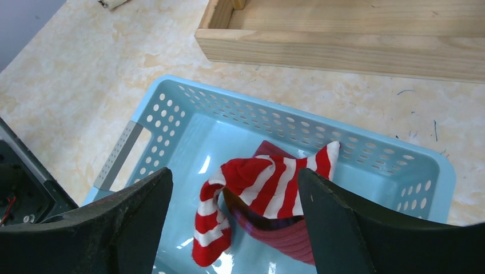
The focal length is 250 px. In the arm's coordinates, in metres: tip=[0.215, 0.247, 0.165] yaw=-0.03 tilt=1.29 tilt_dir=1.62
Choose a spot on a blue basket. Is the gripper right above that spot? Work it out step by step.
Blue basket: pixel (209, 124)
Spot straight below the gripper: (262, 198)
Gap right in the image ≈ -0.080 m
Gap up in the image ≈ 0.114 m
Image right, in the arm's axes = (cos(yaw), sin(yaw)) = (cos(-0.03), sin(-0.03)) = (1.000, -0.030)
Image up, in the arm's axes = (-sin(yaw), cos(yaw)) = (0.030, 1.000)
Move = gap right × image right + gap up × image up = -0.080 × (1.000, -0.030) + 0.114 × (0.030, 1.000) = (-0.077, 0.116) m
New position = tip + move = (0.215, 0.247) + (-0.077, 0.116) = (0.138, 0.363) m
Length of the move = √((-0.077)² + 0.116²) = 0.139 m
Lined up (within 0.02 m)? 0.139 ≥ 0.02, so no
